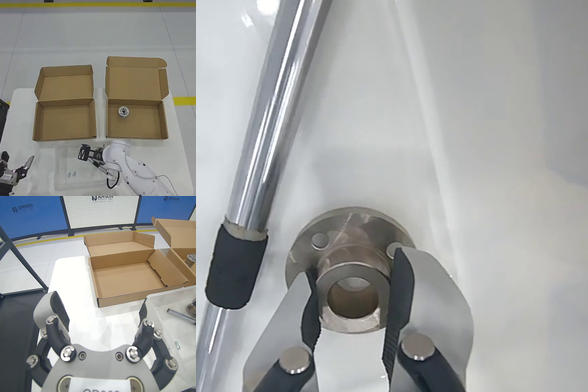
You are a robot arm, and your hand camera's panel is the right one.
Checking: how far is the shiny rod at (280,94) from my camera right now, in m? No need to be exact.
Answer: 0.12
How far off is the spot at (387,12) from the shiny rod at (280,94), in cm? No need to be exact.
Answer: 5
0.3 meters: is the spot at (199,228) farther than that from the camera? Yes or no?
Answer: No
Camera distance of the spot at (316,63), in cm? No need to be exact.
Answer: 12
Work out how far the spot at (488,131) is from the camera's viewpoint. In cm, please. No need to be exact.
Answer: 13
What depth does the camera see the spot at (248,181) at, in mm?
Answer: 124
